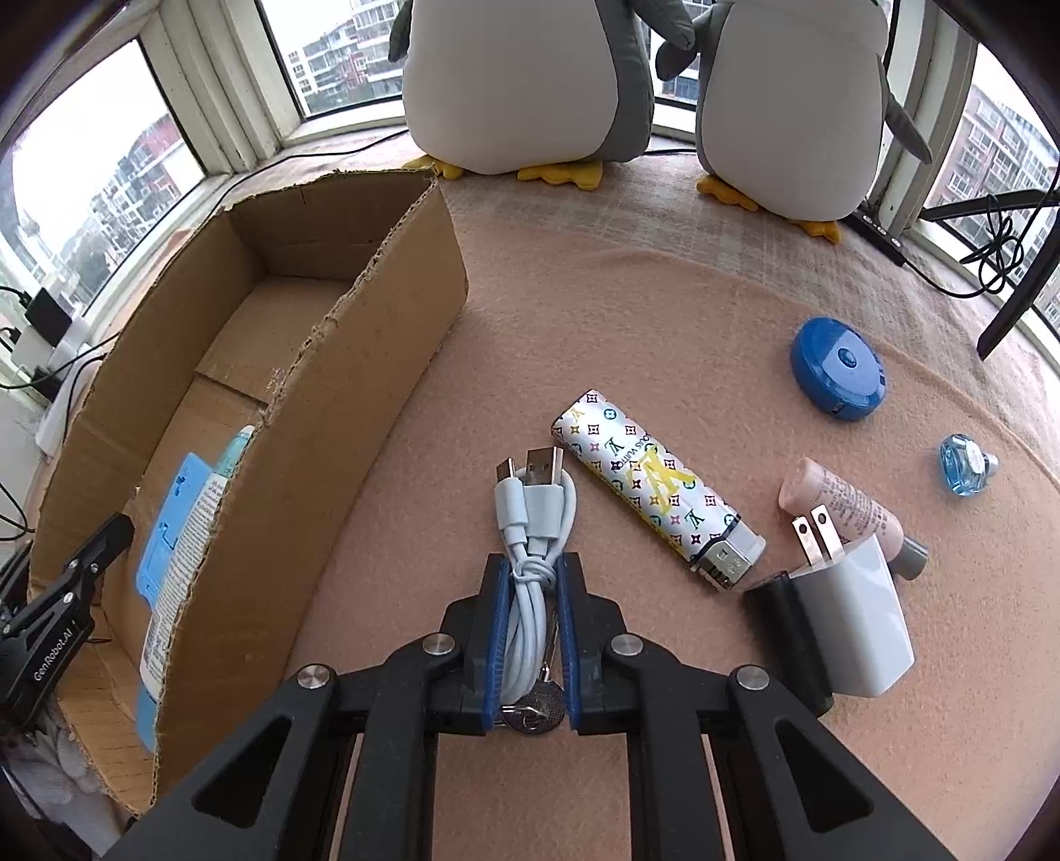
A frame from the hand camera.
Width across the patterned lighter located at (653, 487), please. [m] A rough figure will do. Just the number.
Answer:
0.02
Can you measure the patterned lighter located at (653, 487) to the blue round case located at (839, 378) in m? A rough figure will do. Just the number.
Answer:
0.10
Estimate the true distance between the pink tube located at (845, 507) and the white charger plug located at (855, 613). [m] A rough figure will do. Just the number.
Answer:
0.04
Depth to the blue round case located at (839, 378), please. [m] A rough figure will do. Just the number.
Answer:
0.13
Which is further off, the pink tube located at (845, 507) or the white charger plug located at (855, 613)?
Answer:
pink tube
